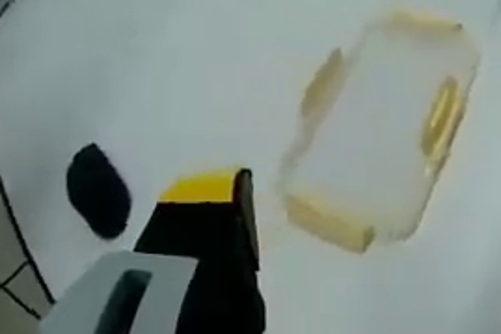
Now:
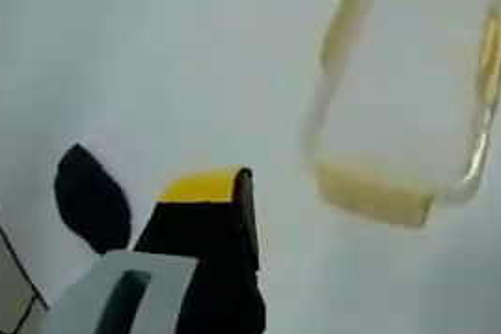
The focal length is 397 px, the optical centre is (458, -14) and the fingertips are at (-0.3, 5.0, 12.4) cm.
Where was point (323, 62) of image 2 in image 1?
[303, 110]
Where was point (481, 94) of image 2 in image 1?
[427, 152]
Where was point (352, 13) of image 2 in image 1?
[336, 70]
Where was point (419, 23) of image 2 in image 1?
[391, 85]
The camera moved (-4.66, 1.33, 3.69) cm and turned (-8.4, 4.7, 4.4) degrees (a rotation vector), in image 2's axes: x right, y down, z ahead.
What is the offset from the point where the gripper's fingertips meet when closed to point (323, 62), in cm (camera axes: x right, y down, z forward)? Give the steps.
Same point in image 1: (303, 110)
Lens distortion: too large to triangulate
Estimated depth: about 23.4 cm
Right of the camera: about -8.4 cm
Down from the camera: about 4.7 cm
From the fingertips = (right, down, depth) - fingertips = (-8.4, 4.7, 23.4) - (-0.3, 5.0, 12.4) = (-8.1, -0.3, 11.0) cm
Between the fingers? no
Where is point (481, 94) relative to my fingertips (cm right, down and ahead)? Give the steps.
Same point in image 1: (427, 152)
Lens distortion: large, but it mostly cancels out here
Without the rotation = (427, 152) rotated by (8.4, -4.7, -4.4) degrees = (406, 91)
Disparity in x = 406 - 481 = -75 px
Pixels from centre = 406 - 458 = -52 px
Depth = (focal length * move right - pixels from centre * move ahead) / disparity = (397 * (-4.66) - (-52) * 3.69) / (-75) = (-1850.02 - (-191.88)) / (-75) = -1658.14 / (-75) = 22.1 cm
Right of the camera = (x - centre x) * depth / focal length = (481 - 458) * 22.1 / 397 = 1.3 cm
Down from the camera = (y - centre y) * depth / focal length = (94 - (-14)) * 22.1 / 397 = 6.0 cm
From the fingertips = (right, down, depth) - fingertips = (1.3, 6.0, 22.1) - (-0.3, 5.0, 12.4) = (1.6, 1.0, 9.7) cm
Between the fingers? no
